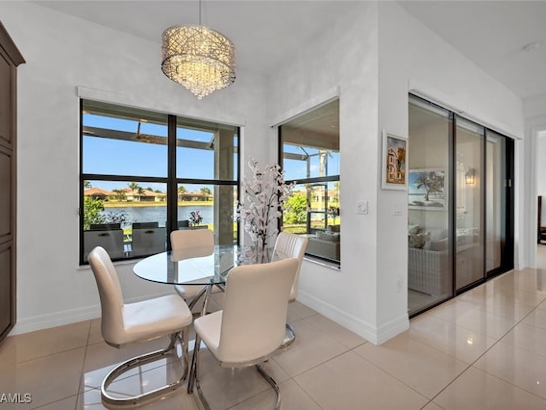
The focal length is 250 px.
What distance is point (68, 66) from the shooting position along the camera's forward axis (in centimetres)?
266

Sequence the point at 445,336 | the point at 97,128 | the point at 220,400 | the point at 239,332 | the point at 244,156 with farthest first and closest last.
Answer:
the point at 244,156, the point at 97,128, the point at 445,336, the point at 220,400, the point at 239,332

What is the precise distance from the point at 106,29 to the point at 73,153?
4.77 ft

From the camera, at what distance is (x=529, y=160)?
4.62 m

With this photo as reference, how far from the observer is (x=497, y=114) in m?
3.95

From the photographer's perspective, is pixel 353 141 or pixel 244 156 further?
pixel 244 156

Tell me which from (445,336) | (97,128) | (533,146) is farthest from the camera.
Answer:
(533,146)

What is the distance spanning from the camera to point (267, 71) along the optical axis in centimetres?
382

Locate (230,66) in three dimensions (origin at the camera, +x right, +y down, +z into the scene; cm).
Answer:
(-37, -120, 221)

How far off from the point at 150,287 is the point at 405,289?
2.94m

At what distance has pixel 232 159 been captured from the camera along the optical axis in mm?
3912

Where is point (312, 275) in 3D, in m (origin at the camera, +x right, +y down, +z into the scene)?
(0.49, 0.87, 3.13)

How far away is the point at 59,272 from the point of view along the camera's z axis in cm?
264

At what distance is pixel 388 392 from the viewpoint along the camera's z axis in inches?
67.8

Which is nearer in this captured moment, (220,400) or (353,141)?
(220,400)

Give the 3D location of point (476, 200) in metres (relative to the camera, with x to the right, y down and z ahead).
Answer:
(3.05, -0.06, 3.82)

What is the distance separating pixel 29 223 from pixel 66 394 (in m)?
1.69

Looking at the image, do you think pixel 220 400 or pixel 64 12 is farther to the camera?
pixel 64 12

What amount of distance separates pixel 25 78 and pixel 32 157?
2.50 ft

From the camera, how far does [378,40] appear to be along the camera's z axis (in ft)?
7.52

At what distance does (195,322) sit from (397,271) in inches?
76.7

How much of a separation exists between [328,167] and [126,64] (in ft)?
8.73

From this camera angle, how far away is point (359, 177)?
252 centimetres
